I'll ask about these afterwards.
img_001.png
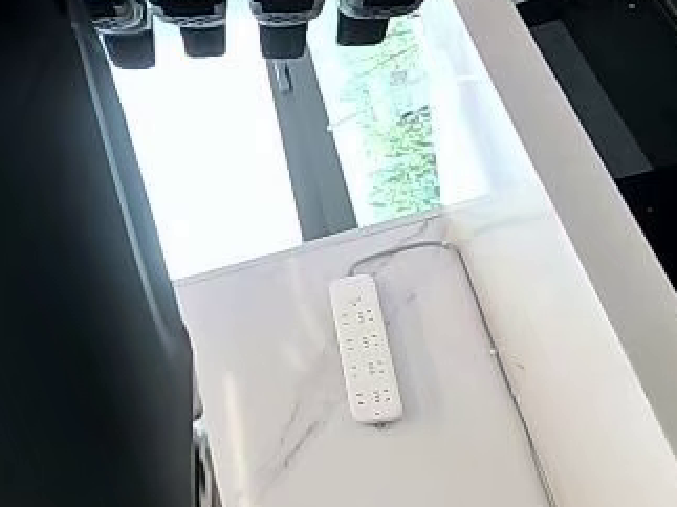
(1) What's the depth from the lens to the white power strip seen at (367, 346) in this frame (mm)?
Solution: 971 mm
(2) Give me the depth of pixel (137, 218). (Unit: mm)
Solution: 65 mm
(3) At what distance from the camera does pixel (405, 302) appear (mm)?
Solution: 1016 mm
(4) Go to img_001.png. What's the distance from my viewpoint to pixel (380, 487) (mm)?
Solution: 907 mm
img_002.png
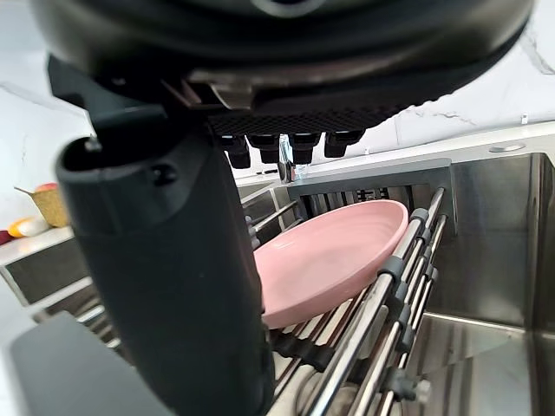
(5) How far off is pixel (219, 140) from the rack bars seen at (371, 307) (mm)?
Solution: 110 mm
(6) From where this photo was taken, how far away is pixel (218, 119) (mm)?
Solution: 71 mm
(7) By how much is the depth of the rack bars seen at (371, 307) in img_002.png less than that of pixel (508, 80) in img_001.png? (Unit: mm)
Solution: 335 mm
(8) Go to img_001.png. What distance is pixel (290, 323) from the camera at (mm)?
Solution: 1036 mm
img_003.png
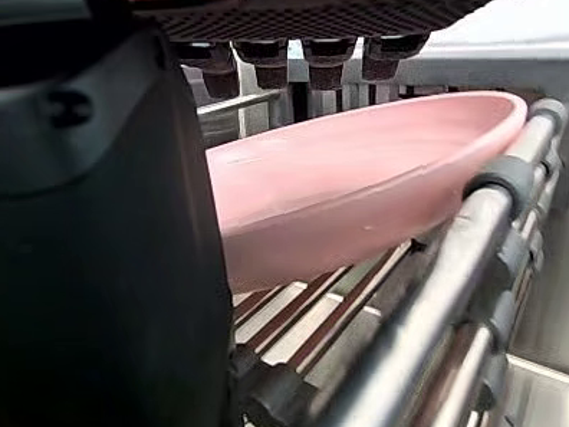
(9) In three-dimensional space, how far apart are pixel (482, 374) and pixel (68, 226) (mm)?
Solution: 70 mm
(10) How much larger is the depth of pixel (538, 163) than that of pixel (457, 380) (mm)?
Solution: 38 mm
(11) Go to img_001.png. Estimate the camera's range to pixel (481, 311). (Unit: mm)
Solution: 989 mm
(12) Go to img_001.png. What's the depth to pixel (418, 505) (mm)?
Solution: 891 mm
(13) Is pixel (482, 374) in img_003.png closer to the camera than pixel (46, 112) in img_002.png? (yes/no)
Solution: yes
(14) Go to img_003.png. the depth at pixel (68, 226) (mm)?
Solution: 48 mm
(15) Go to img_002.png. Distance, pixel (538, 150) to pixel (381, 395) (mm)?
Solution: 260 mm
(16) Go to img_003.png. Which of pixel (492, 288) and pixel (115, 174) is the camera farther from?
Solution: pixel (492, 288)
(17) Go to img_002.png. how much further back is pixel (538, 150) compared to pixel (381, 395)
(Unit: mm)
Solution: 109 mm
